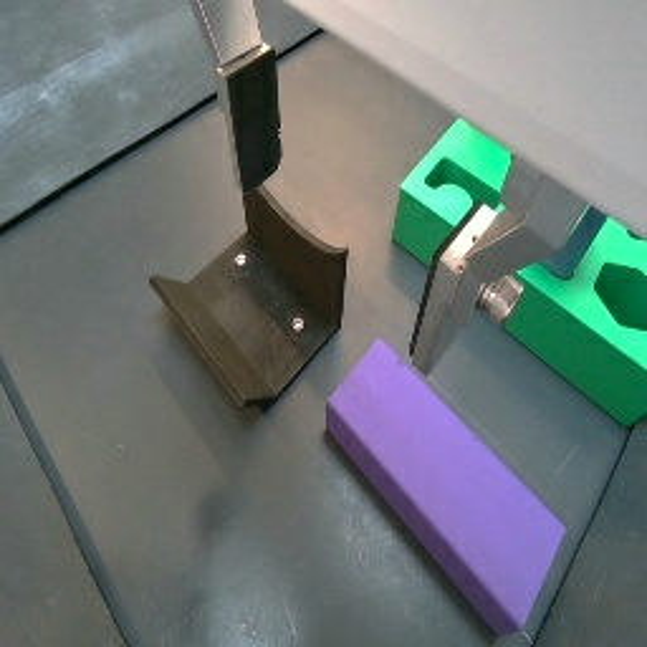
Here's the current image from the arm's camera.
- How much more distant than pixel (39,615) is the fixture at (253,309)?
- 12.4 centimeters.
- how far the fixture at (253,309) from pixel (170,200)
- 14.7 centimeters.
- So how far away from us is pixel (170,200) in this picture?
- 40.9 centimeters.
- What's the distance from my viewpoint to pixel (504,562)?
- 23.1 centimeters.
